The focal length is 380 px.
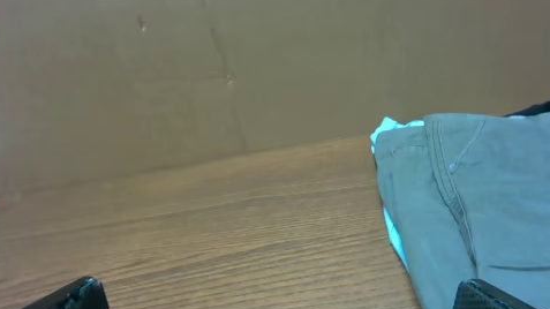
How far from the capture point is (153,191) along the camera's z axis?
1.931 feet

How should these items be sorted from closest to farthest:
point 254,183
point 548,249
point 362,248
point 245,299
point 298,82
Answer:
1. point 548,249
2. point 245,299
3. point 362,248
4. point 254,183
5. point 298,82

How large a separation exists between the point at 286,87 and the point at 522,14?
0.355 m

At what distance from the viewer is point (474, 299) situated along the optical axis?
0.279ft

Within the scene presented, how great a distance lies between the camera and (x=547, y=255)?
0.253 meters

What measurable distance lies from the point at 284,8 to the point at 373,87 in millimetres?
181

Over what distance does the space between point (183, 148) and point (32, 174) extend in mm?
295

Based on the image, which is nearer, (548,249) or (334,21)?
(548,249)

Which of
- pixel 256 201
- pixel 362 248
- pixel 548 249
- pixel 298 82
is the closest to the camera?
pixel 548 249

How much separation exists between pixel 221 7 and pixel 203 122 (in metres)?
0.185

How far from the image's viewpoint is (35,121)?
0.636 m

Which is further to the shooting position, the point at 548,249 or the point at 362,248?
the point at 362,248

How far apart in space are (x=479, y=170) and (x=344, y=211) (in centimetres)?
14.9

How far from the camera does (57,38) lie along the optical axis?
56.7 centimetres

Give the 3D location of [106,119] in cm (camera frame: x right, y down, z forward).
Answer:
(-28.1, -5.9, 62.9)

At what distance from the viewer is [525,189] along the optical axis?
32.7 centimetres

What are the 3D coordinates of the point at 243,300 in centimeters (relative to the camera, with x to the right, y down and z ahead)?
(-2.9, 13.5, 34.4)

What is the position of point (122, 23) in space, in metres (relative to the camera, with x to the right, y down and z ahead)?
(-0.224, -0.193, 0.554)

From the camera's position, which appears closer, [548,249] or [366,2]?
[548,249]

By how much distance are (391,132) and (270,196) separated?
0.645 ft

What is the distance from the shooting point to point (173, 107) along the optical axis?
61.6cm

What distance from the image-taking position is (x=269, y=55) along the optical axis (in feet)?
1.872

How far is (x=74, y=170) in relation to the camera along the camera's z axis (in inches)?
26.75
